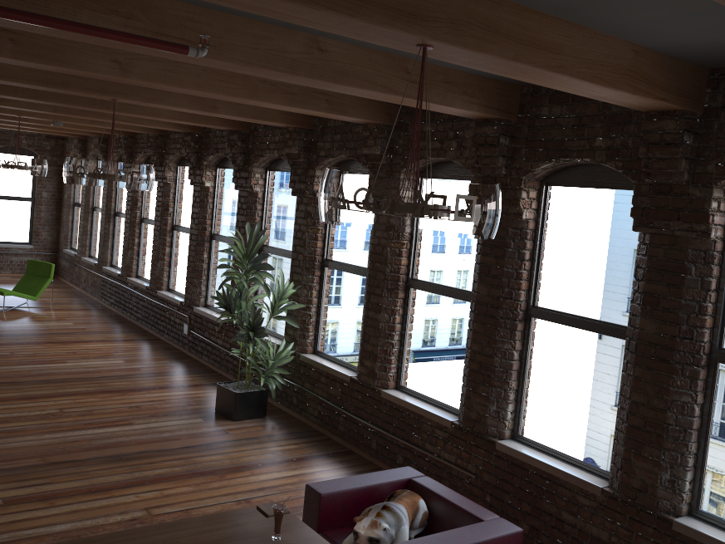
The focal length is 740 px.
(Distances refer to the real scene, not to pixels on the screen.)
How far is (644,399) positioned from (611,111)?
188cm

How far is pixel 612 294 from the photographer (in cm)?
509

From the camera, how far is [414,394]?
672 centimetres

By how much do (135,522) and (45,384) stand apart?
12.2 feet

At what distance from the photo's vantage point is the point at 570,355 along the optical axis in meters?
5.35

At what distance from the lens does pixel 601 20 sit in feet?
11.4

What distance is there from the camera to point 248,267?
7632 mm

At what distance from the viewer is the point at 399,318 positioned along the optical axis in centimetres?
685

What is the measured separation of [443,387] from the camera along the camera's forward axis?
6.43 meters

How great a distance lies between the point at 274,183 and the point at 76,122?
11.9 feet

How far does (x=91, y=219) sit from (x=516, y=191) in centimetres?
1174

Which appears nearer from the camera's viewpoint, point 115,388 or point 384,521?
point 384,521

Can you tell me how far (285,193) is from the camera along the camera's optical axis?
8784 millimetres

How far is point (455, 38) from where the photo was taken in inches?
124

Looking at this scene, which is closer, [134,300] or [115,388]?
[115,388]

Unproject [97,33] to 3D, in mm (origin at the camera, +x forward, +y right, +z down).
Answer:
(3114, -1133, -1020)

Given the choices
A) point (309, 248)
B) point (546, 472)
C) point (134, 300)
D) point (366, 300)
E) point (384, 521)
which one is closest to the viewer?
point (384, 521)

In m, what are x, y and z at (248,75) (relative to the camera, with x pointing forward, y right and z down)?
(5.77, -0.90, -1.55)

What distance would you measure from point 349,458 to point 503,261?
8.40ft

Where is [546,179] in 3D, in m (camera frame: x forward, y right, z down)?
(5.52, 1.39, -0.69)

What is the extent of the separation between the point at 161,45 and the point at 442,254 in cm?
371

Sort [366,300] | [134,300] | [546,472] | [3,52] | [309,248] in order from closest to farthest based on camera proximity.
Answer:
[3,52], [546,472], [366,300], [309,248], [134,300]
